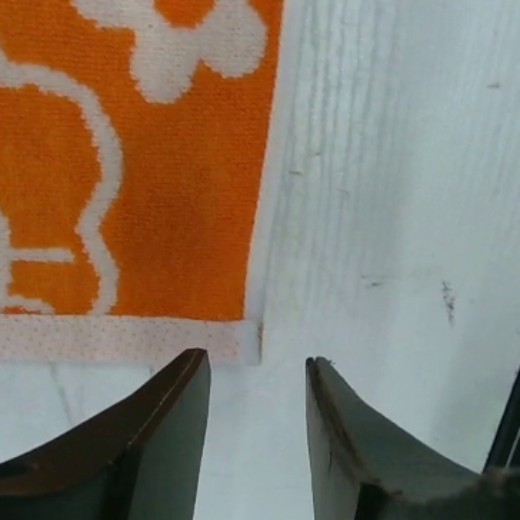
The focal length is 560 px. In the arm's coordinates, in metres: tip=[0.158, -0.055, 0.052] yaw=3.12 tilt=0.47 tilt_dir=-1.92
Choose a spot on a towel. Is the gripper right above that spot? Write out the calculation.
Towel: pixel (43, 125)
Going straight down, the gripper lands at: (240, 301)
Error right in the picture ≈ -0.053 m
Error up in the picture ≈ 0.058 m
Picture right, in the arm's axes = (cos(yaw), sin(yaw)) = (cos(3.12), sin(3.12)) = (-1.000, 0.022)
Picture up, in the arm's axes = (-sin(yaw), cos(yaw)) = (-0.022, -1.000)
Move = error right × picture right + error up × picture up = -0.053 × (-1.000, 0.022) + 0.058 × (-0.022, -1.000) = (0.052, -0.059) m
Target = tip + move = (0.158, -0.055) + (0.052, -0.059) = (0.210, -0.114) m
Length of the move = √(0.052² + (-0.059)²) = 0.079 m
Lined up (within 0.02 m)? 0.079 ≥ 0.02, so no
